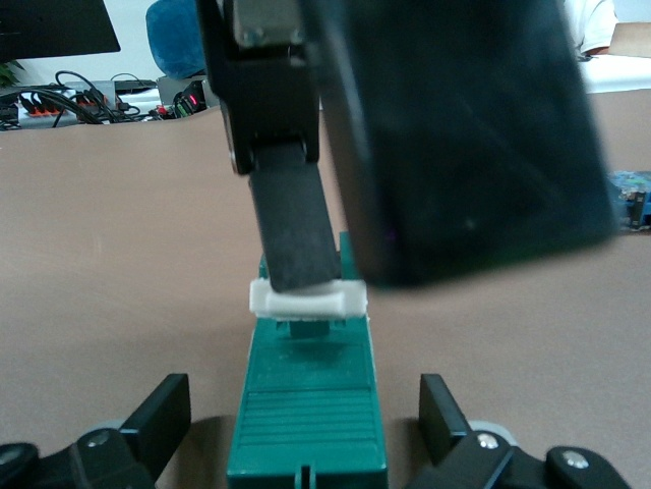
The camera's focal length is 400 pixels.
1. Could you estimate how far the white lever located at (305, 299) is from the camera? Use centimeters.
11.9
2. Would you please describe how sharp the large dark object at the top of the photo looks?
It looks blurry and out of focus.
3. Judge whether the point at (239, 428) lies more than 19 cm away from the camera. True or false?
false
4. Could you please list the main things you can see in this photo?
Robot parts, green object, white piece, cables, table
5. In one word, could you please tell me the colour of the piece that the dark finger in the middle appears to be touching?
White
